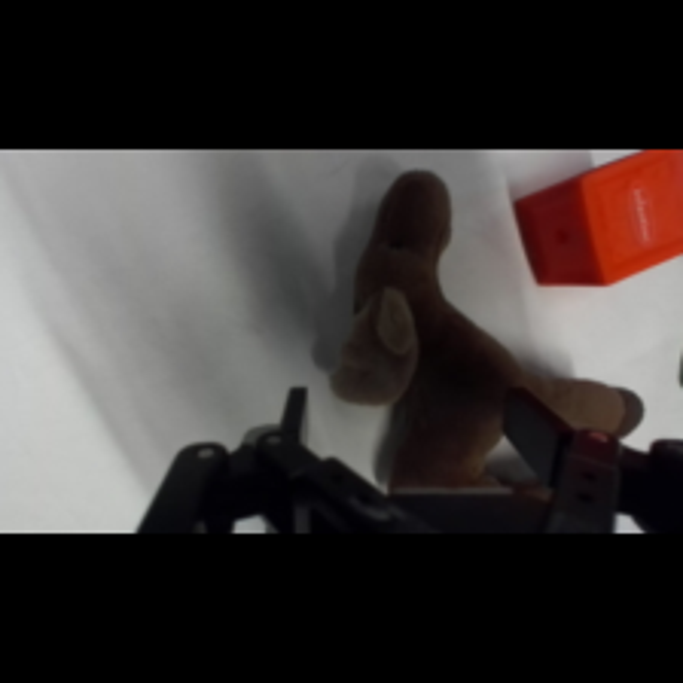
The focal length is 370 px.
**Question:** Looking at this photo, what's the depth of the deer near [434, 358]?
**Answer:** 18.5 cm

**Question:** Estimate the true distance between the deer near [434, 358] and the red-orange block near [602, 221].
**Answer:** 10.3 cm

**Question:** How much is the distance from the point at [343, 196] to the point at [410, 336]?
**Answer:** 9.6 cm

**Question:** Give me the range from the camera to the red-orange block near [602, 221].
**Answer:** 17.7 cm

